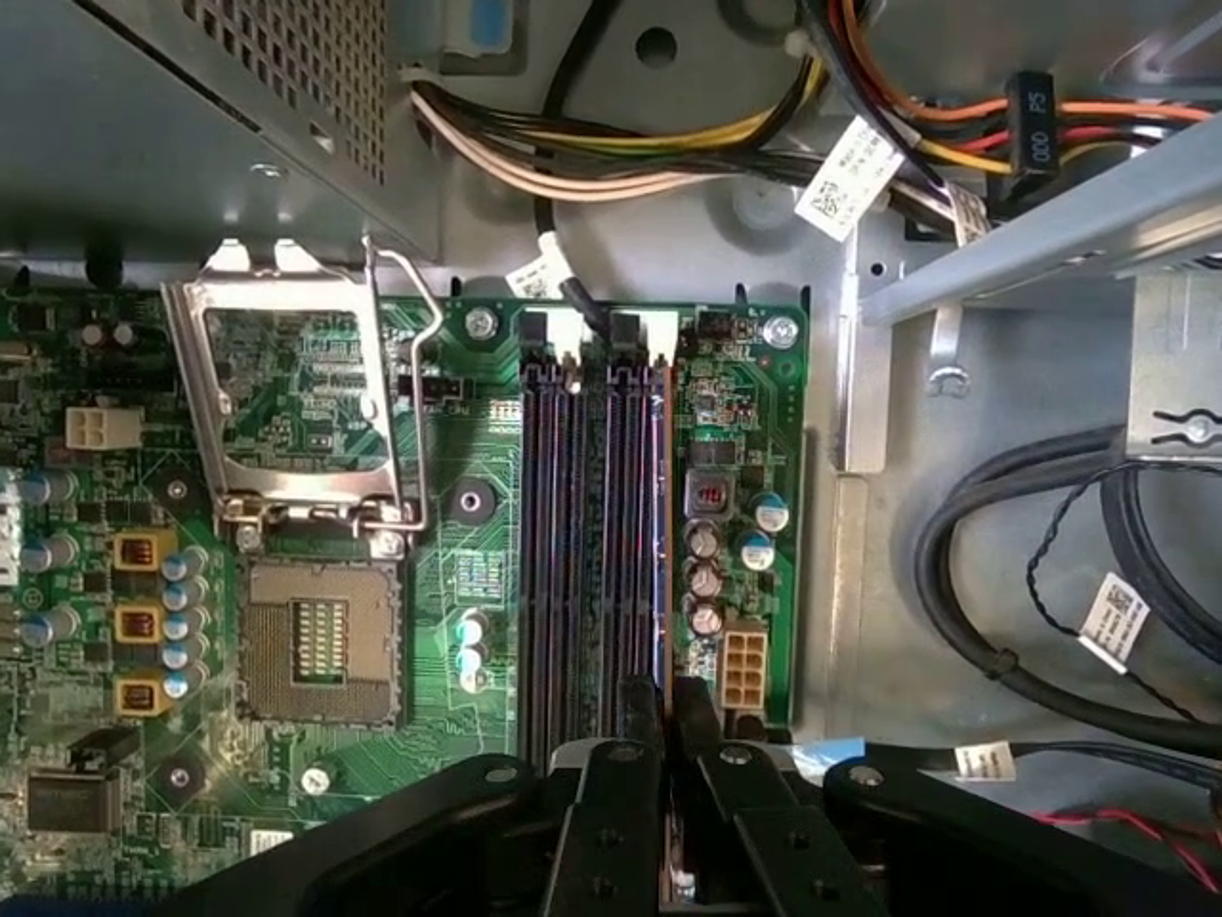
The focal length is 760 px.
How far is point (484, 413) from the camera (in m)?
0.18
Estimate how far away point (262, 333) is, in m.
0.19
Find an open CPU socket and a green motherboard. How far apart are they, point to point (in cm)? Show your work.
Open CPU socket: pixel (316, 640), depth ≈ 19.0 cm
Green motherboard: pixel (480, 575), depth ≈ 18.9 cm
Gap across the image ≈ 4.5 cm
Depth gap = 19.0 − 18.9 = 0.1 cm
Total distance = √(gap across the image² + depth gap²) = √(4.5² + 0.1²) = 4.5 cm
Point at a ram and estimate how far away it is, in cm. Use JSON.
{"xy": [663, 554], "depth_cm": 17.4}
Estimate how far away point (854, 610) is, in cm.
20.0
